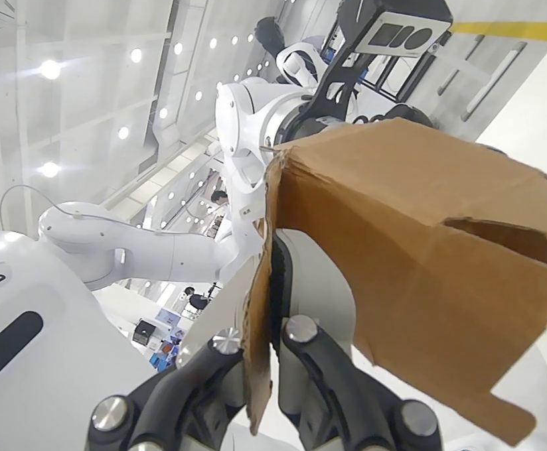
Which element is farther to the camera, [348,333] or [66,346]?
[66,346]

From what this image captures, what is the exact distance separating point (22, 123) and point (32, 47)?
0.945 metres

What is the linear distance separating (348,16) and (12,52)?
5108 mm

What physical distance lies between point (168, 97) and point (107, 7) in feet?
6.694

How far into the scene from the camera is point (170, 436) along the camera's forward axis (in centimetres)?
6.0

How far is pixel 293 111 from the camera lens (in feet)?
0.937

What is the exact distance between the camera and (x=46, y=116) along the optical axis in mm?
4428

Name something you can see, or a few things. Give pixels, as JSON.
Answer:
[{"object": "carton", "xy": [421, 237]}]

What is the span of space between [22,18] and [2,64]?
1.912 ft

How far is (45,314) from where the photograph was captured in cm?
29.7

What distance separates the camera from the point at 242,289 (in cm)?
10.5

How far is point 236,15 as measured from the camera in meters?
6.627

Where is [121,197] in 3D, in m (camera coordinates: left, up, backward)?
(2.998, 0.579, -6.443)

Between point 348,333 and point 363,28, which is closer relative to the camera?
point 348,333

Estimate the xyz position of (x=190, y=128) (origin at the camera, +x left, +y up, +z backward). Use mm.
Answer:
(1728, 2157, -7257)

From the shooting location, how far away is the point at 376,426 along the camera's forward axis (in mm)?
62

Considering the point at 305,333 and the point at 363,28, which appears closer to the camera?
the point at 305,333

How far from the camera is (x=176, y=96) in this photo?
660.2 centimetres
